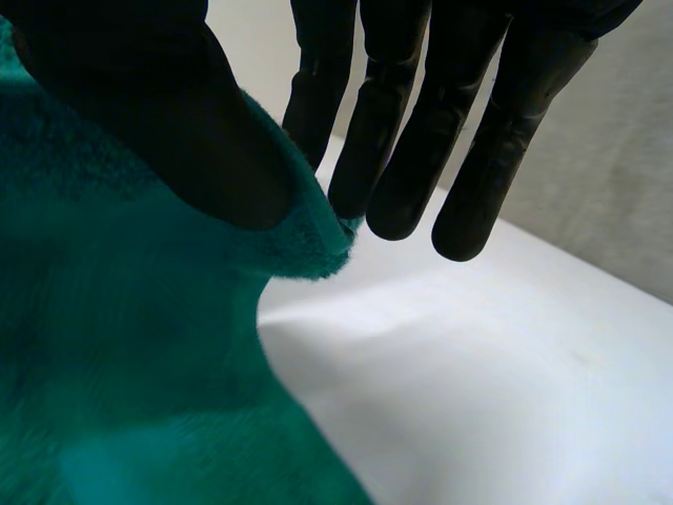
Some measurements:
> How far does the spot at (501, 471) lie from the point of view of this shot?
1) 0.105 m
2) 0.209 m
2
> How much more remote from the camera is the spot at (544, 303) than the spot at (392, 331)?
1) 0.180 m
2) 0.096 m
2
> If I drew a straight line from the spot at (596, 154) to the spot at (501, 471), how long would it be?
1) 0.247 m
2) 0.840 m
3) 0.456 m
3
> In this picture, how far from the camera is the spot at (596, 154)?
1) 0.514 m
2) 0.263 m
1
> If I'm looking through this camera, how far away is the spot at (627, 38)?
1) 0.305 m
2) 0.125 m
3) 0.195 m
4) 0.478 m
4
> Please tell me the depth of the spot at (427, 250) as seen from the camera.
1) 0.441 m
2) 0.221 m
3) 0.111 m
1
